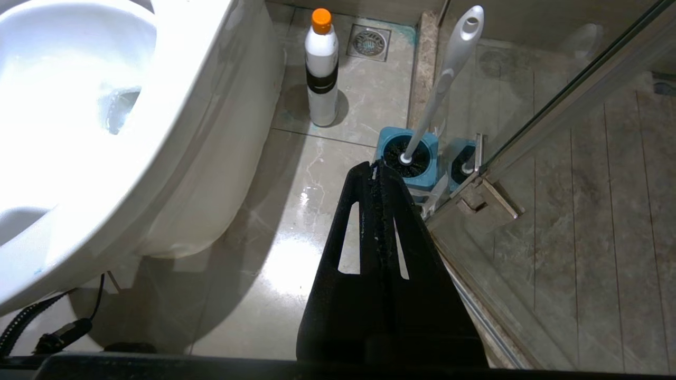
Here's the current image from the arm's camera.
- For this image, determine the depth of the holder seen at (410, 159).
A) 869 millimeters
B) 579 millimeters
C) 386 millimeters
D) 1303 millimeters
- B) 579 millimeters
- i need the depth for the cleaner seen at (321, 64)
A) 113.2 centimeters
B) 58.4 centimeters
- B) 58.4 centimeters
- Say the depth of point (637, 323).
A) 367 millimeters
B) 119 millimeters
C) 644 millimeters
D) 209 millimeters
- C) 644 millimeters
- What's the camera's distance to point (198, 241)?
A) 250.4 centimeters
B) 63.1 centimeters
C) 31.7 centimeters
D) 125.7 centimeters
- B) 63.1 centimeters
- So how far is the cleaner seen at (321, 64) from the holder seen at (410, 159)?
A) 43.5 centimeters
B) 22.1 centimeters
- B) 22.1 centimeters
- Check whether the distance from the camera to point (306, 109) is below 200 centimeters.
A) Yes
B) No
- A) Yes
